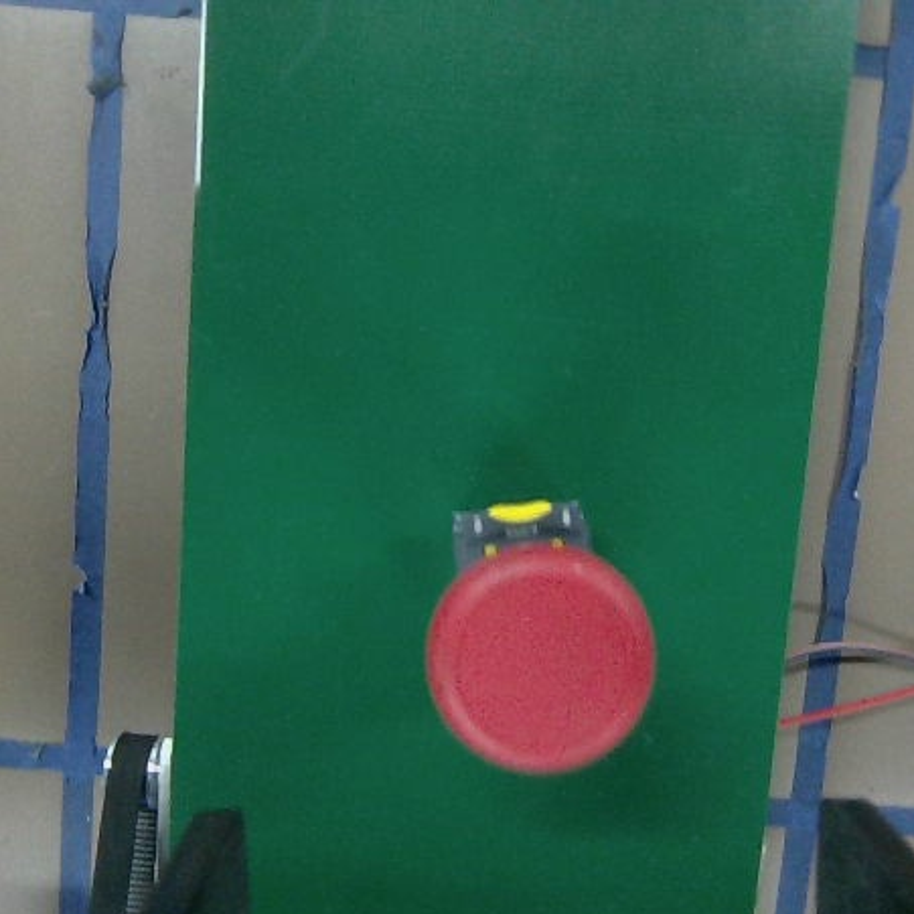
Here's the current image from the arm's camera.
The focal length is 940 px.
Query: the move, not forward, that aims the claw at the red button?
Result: 0.1 inches right, 1.1 inches up
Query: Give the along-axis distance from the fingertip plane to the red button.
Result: 0.5 inches
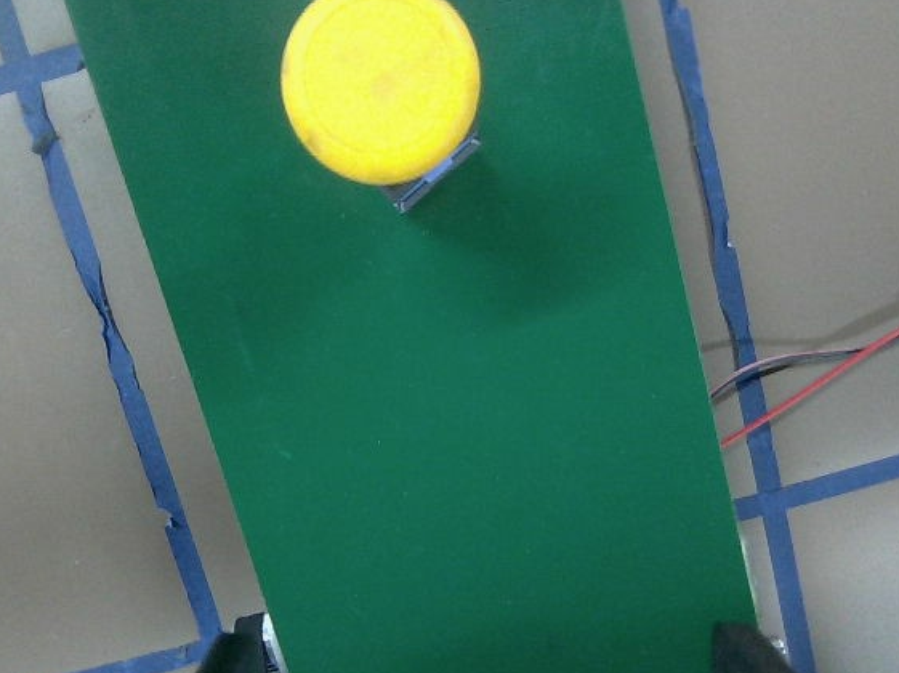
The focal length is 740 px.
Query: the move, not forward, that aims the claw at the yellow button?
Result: 0.8 inches left, 4.7 inches up
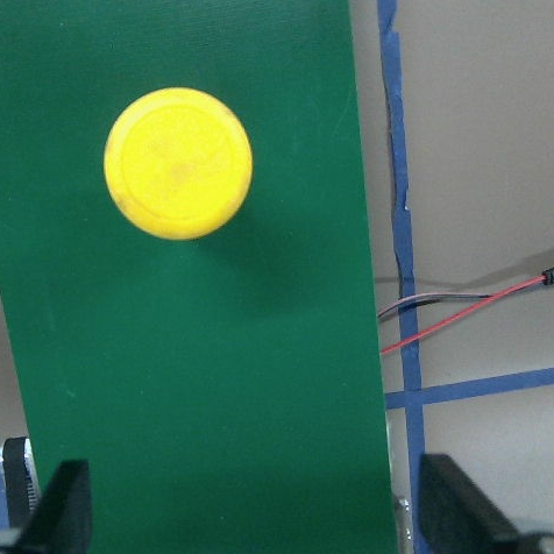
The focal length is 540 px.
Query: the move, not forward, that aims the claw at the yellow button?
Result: 0.8 inches left, 3.7 inches up
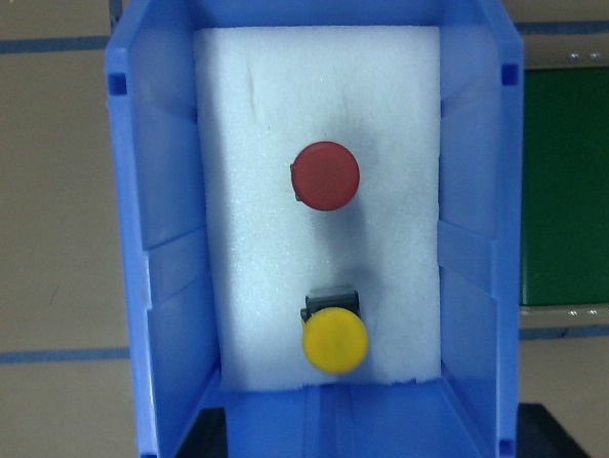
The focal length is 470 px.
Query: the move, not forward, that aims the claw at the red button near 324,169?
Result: 0.6 inches left, 3.5 inches up
